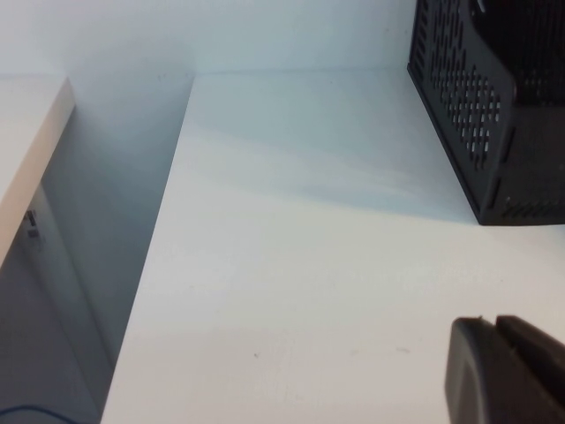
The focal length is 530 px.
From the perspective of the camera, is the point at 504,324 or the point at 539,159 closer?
the point at 504,324

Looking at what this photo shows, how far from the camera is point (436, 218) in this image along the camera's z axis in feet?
1.30

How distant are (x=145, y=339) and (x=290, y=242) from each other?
0.12 meters

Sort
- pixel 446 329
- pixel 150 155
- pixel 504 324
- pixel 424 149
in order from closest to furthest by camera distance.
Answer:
1. pixel 504 324
2. pixel 446 329
3. pixel 424 149
4. pixel 150 155

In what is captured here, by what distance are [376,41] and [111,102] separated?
0.31m

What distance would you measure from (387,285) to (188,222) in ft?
0.52

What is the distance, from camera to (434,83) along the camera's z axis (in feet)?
1.64

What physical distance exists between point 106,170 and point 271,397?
18.57 inches

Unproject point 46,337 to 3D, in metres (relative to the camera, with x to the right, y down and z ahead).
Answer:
(-0.284, 0.145, 0.657)

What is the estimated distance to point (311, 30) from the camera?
0.57 m

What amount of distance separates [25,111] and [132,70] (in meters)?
0.12

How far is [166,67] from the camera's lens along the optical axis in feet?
1.95

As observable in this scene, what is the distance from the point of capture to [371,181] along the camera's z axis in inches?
17.18

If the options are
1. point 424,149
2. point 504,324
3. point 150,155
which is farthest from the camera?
point 150,155

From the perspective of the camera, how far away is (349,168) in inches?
17.82

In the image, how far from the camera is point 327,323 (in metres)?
0.32

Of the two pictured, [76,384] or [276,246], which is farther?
[76,384]

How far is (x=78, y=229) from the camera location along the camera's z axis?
0.74 m

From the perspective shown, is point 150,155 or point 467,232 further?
point 150,155

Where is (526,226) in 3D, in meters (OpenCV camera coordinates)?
(0.178, 0.005, 0.387)

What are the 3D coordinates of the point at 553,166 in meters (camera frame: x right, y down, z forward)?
(0.186, -0.036, 0.365)

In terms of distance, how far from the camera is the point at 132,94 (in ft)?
2.01

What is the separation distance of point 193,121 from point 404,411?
13.67 inches
